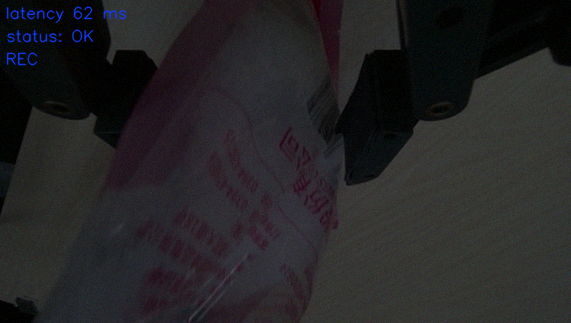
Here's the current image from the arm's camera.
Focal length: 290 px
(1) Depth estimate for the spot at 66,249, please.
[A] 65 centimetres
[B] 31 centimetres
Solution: [B]
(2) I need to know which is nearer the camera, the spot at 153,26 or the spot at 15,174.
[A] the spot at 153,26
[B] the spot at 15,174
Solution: [A]
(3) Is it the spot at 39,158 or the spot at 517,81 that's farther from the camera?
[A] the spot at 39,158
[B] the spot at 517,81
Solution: [A]
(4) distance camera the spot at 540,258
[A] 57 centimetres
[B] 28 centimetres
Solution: [B]
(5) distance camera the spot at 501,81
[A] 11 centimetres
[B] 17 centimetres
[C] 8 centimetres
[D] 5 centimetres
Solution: [B]
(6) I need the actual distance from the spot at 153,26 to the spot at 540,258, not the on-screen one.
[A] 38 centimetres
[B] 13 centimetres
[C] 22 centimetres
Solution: [A]
